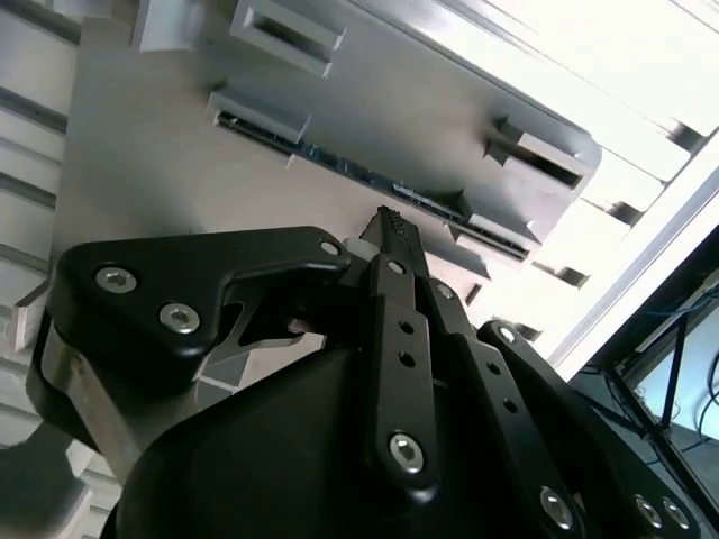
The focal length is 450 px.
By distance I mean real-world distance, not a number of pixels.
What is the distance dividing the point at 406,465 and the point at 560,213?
0.17 metres

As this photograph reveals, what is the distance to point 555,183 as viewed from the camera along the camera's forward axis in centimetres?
17.4

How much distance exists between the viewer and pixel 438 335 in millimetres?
110

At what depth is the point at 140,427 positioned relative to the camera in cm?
6.9

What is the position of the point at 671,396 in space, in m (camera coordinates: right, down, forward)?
(0.701, 0.293, 0.984)

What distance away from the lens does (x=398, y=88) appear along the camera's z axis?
0.18 metres

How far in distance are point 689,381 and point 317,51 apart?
55.68 inches

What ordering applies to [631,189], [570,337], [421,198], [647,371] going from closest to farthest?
[421,198] → [631,189] → [570,337] → [647,371]

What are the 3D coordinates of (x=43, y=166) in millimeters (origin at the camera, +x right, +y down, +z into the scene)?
(-147, -46, 205)

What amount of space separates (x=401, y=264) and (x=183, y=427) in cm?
8.2

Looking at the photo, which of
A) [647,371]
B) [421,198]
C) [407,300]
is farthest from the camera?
[647,371]

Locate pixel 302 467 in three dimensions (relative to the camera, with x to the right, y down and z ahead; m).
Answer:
(-0.008, 0.029, 0.064)

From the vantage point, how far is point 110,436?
7.2 cm

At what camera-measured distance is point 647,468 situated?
0.295 feet

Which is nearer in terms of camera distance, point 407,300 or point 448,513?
point 448,513

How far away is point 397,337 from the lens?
0.09 metres

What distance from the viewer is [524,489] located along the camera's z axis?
0.07 m

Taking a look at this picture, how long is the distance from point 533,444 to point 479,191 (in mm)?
140

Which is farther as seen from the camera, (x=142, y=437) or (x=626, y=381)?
(x=626, y=381)

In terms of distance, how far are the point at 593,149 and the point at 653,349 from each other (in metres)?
1.17

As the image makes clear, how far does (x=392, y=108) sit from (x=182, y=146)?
0.302ft

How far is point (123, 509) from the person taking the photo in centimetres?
5.4
